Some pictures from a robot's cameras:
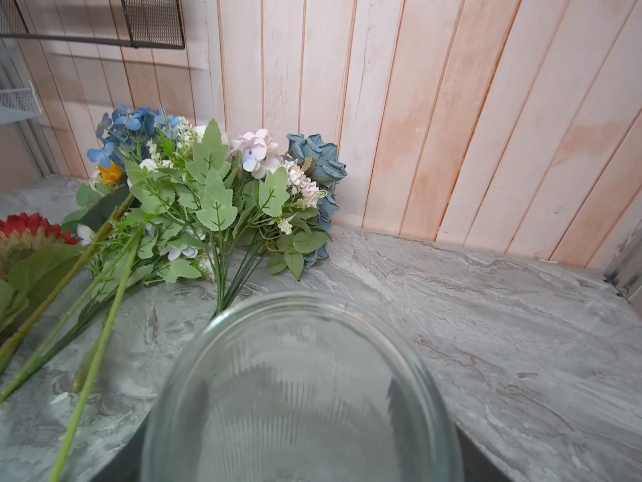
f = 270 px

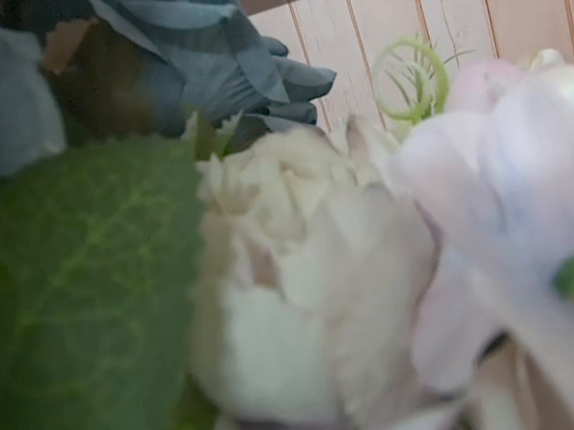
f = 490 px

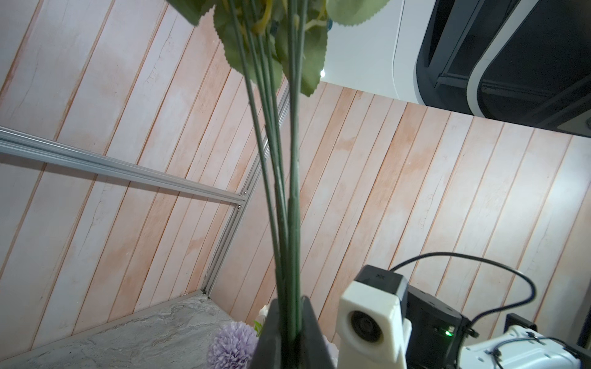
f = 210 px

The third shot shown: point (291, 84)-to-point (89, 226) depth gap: 37.2 centimetres.
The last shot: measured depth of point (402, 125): 73.6 centimetres.
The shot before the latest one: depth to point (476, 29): 46.0 centimetres.
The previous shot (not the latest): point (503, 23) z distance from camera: 44.5 centimetres.
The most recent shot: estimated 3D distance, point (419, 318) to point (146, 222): 62.7 centimetres.
